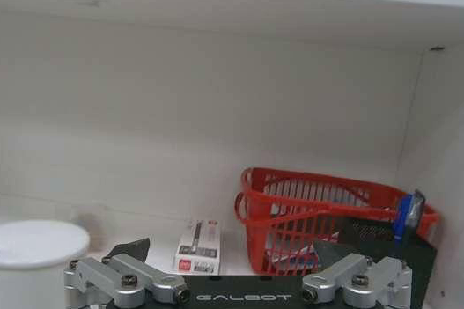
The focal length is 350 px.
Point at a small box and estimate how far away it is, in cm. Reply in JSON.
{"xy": [199, 247], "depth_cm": 46.4}
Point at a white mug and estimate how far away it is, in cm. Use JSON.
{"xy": [26, 290], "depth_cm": 24.3}
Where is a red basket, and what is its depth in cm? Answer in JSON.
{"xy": [325, 217], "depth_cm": 40.9}
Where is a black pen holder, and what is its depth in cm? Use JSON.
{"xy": [417, 271], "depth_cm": 32.3}
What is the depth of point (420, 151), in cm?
50.4
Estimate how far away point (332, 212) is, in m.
0.398
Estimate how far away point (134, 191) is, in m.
0.618
